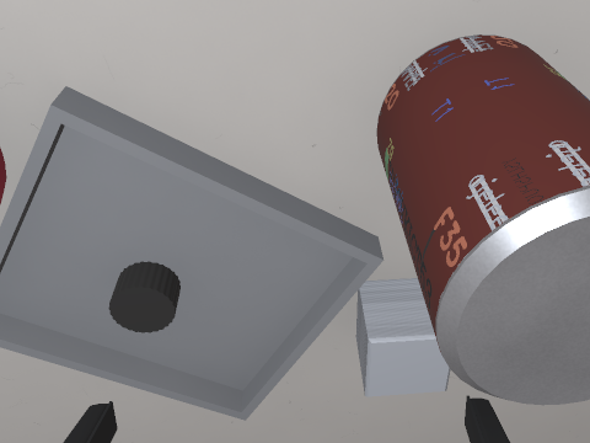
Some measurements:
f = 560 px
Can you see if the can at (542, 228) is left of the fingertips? no
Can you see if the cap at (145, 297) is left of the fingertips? yes
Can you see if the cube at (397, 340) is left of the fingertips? no
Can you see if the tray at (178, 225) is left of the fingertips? yes
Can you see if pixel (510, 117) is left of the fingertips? no
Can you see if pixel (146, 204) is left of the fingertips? yes
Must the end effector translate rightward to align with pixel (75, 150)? no
